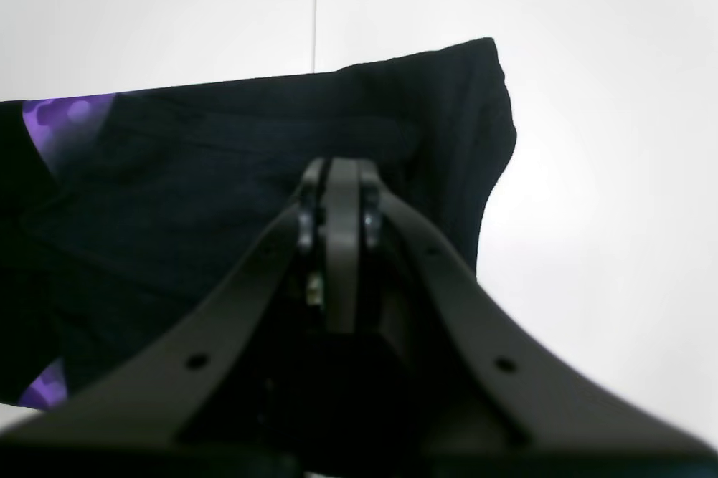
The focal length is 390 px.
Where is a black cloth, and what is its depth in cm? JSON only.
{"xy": [181, 183], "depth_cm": 20.0}
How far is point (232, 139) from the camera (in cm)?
19.5
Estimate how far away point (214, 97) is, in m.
0.20
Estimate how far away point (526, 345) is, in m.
0.06
